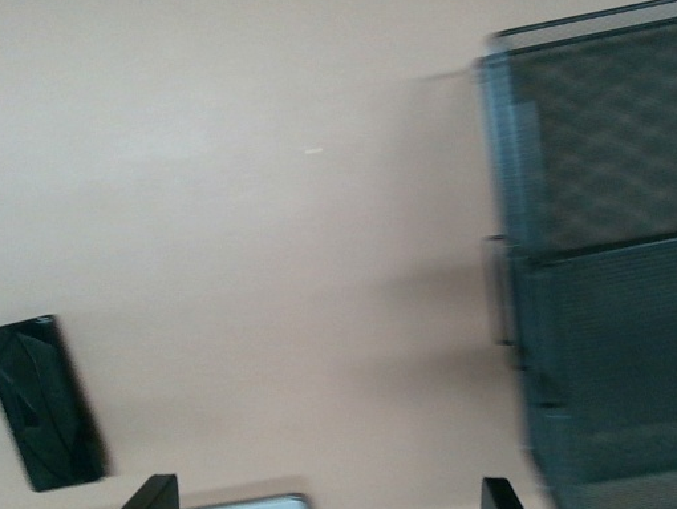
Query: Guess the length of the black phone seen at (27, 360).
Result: 6.2 in, roughly.
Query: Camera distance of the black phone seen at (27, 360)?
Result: It's roughly 17.7 in from the lens.
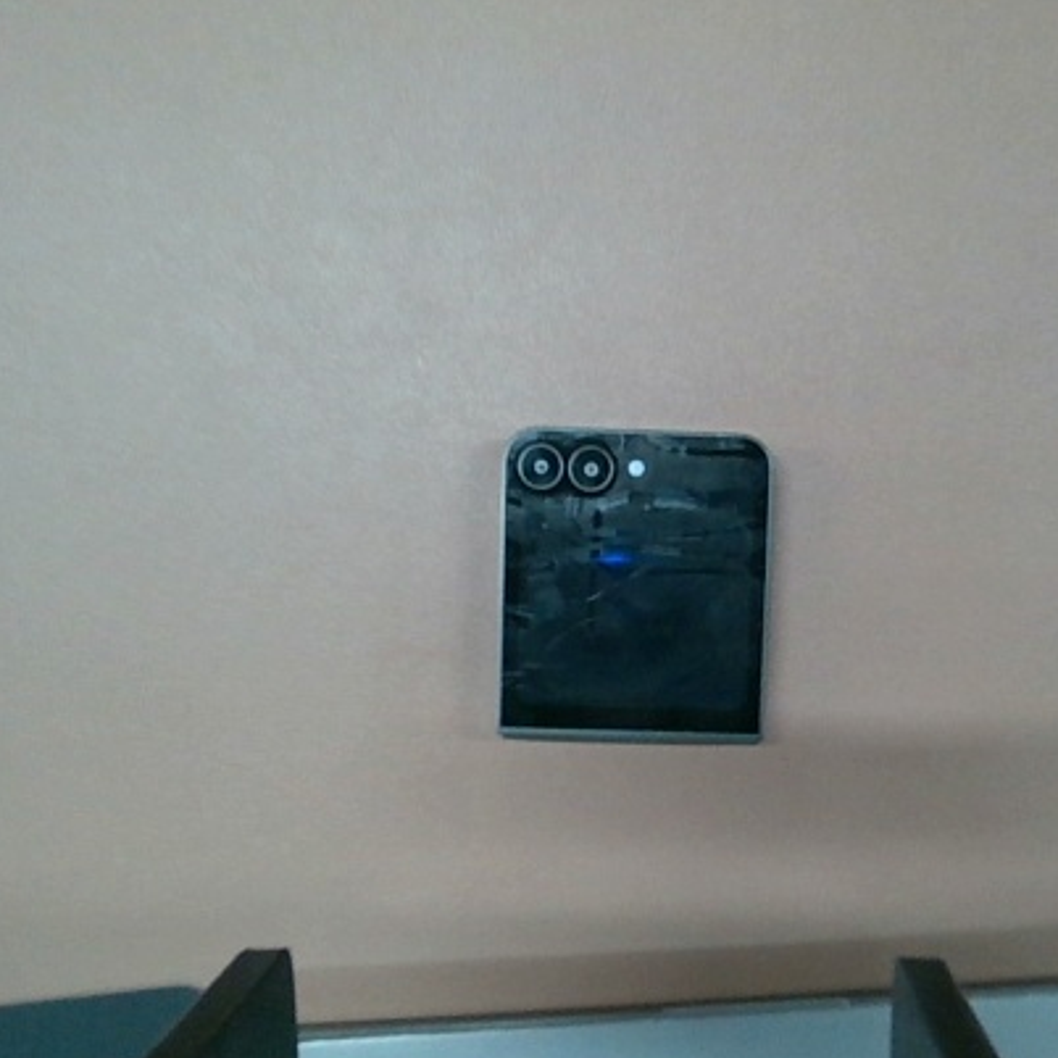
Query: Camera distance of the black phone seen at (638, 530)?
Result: It's roughly 10.8 in from the lens.
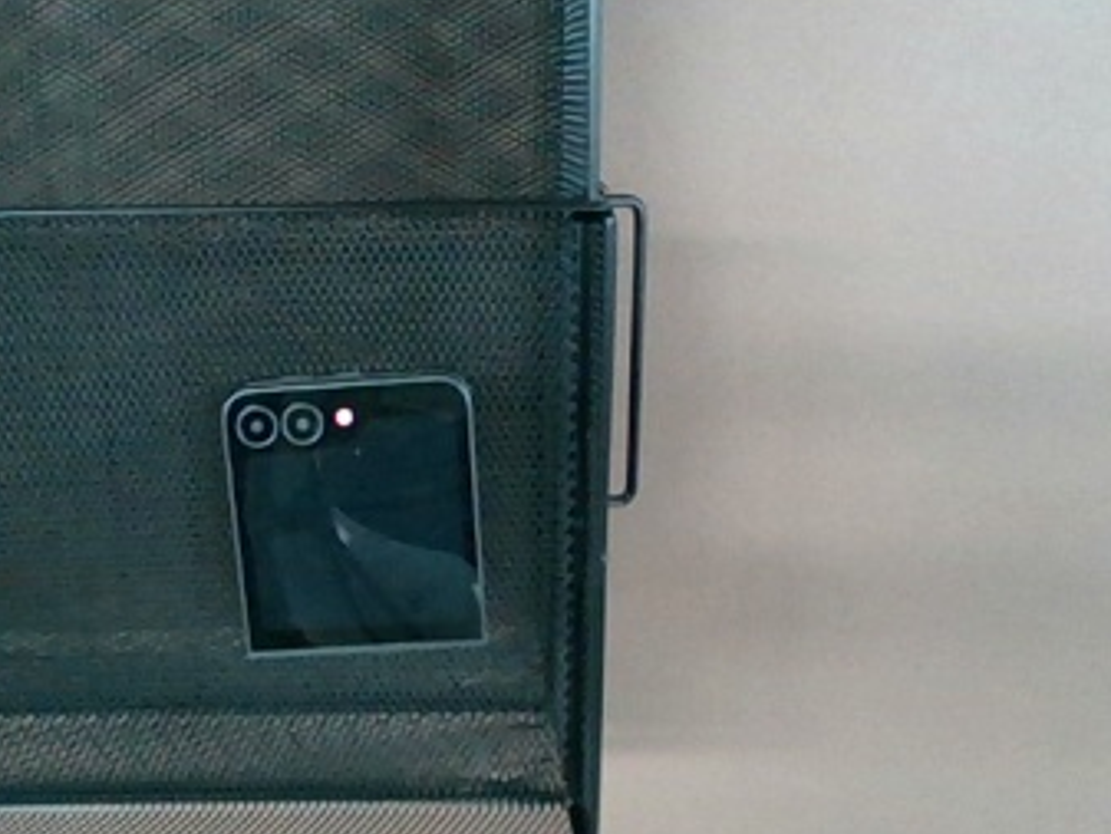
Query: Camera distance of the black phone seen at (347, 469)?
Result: It's roughly 14.5 in from the lens.
